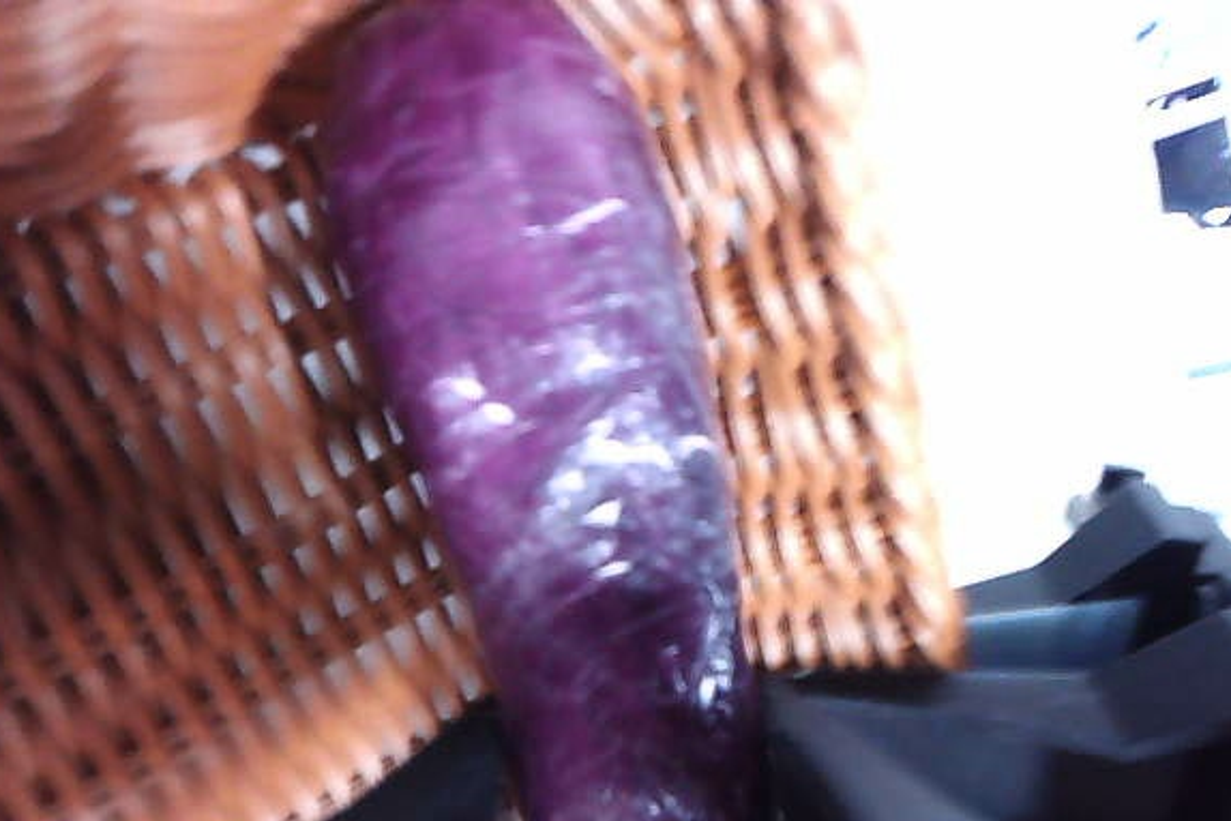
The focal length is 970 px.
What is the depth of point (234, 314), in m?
0.141
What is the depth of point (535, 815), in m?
0.105
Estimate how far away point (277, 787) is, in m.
0.149
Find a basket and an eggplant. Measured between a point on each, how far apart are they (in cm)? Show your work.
Basket: at (204, 620), depth ≈ 14.4 cm
Eggplant: at (509, 251), depth ≈ 9.7 cm
Offset in the image plane ≈ 6.6 cm
Depth offset = 14.4 - 9.7 = 4.7 cm
Total distance = √(offset in the image plane² + depth offset²) = √(6.6² + 4.7²) = 8.1 cm
